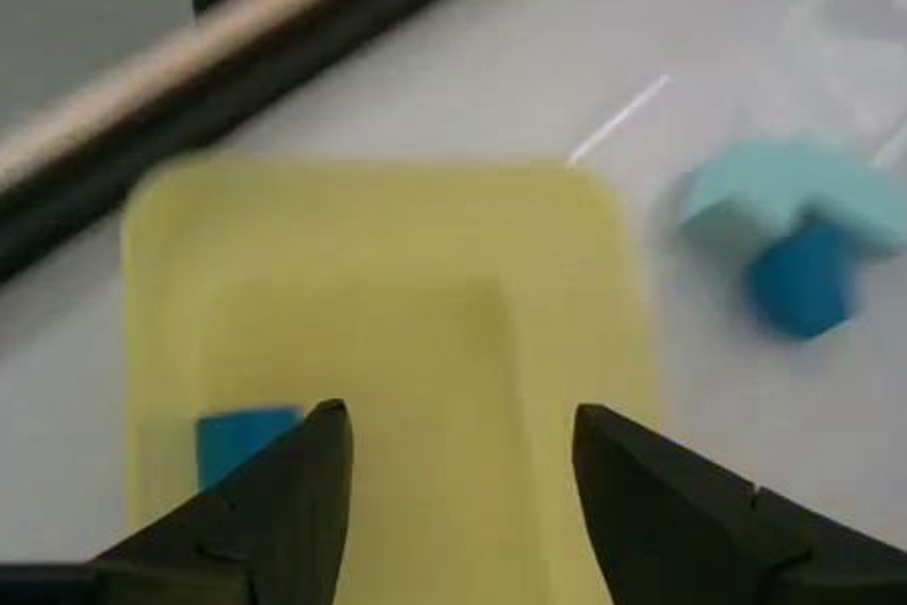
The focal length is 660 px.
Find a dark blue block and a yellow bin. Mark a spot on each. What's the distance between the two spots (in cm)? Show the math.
Dark blue block: at (798, 272), depth ≈ 23.8 cm
Yellow bin: at (416, 290), depth ≈ 23.1 cm
Gap in the image plane ≈ 14.0 cm
Depth gap = 23.8 - 23.1 = 0.7 cm
Straight-line distance = sqrt(gap in the image plane^2 + depth gap^2) = sqrt(14.0^2 + 0.7^2) = 14.0 cm
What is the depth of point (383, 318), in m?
0.23
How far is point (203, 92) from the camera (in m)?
0.22
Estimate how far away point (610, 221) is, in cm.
25.5
